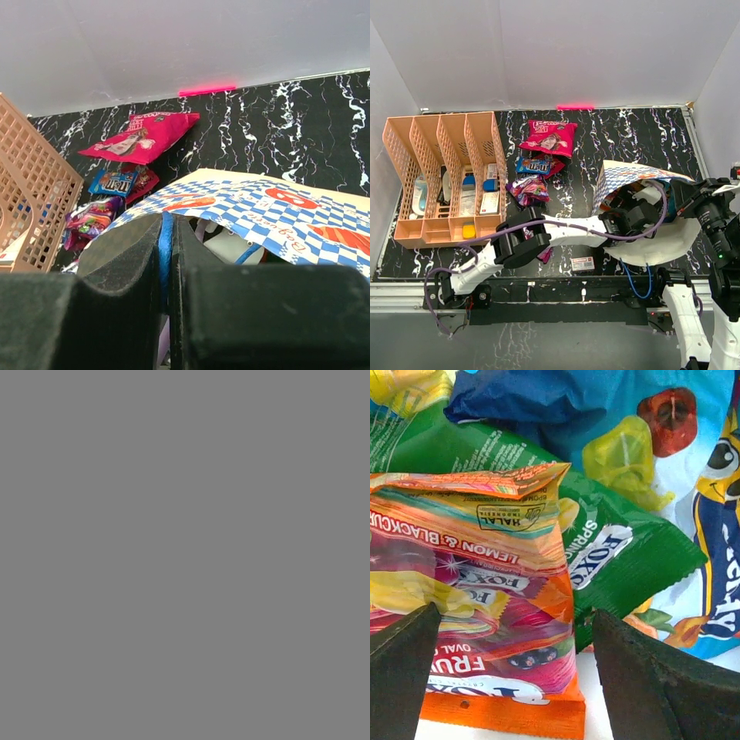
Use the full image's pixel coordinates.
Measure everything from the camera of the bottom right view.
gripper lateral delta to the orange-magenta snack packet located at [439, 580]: 3 centimetres left.
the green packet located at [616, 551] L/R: Right.
